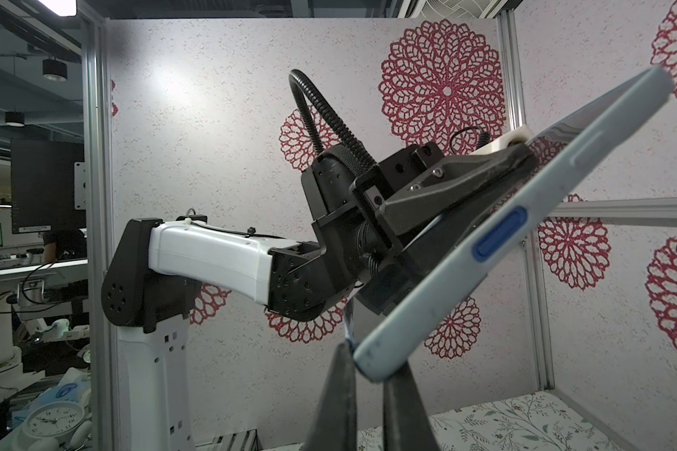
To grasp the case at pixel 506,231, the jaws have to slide right.
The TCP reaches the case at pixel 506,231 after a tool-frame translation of 4.1 cm to the right, 3.6 cm up and 1.4 cm forward.
